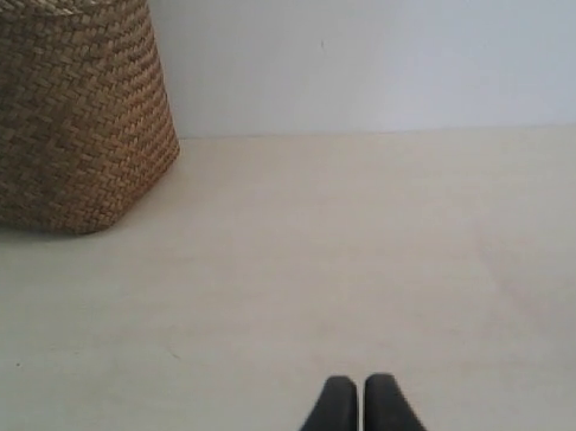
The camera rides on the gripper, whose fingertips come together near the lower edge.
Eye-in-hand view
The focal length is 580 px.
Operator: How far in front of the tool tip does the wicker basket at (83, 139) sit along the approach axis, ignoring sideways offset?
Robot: approximately 35.1 cm
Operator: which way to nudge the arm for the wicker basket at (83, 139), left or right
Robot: left
